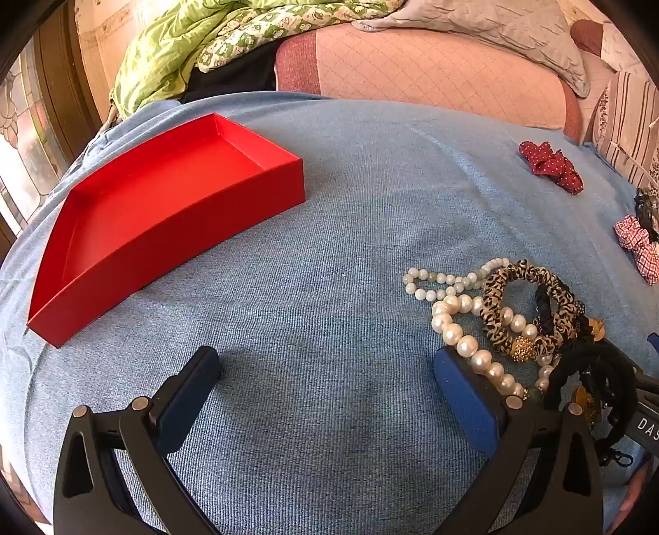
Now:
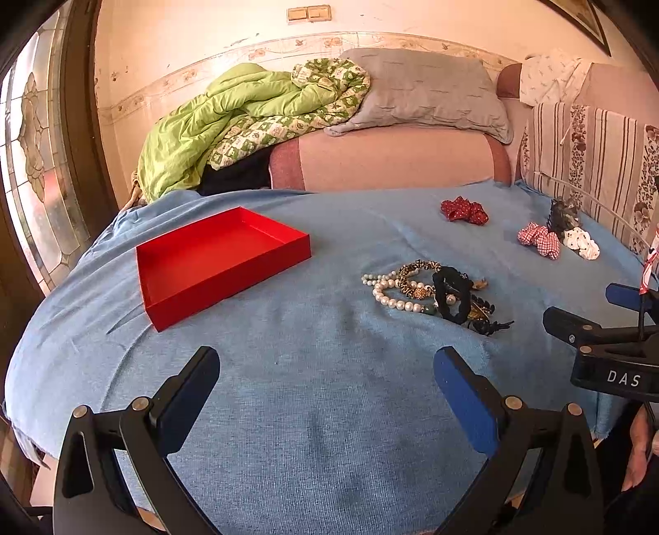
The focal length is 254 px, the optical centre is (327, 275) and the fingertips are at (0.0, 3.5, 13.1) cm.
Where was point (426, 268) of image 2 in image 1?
[531, 281]
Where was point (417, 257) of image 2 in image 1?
[505, 238]
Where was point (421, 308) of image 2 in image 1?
[518, 389]
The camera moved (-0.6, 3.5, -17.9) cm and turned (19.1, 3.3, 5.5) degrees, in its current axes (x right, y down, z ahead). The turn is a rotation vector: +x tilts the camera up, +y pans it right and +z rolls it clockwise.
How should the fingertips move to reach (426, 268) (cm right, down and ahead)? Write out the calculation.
In image 1: (531, 281)
Lens distortion: too large to triangulate
Depth by eye ~ 29.2 cm
Right of the camera ~ 12.0 cm
Down from the camera ~ -0.8 cm
Offset = (right, down, depth) - fingertips = (12.0, -0.8, 29.2) - (0.0, 3.5, 13.1) = (12.0, -4.3, 16.1) cm
Between the fingers? no
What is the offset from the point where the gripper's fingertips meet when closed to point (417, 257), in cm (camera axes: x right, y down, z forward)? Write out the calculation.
In image 1: (505, 238)
Lens distortion: too large to triangulate
Depth by eye ~ 33.7 cm
Right of the camera ~ 12.6 cm
Down from the camera ~ -2.4 cm
Offset = (right, down, depth) - fingertips = (12.6, -2.4, 33.7) - (0.0, 3.5, 13.1) = (12.6, -5.9, 20.6) cm
Between the fingers? no
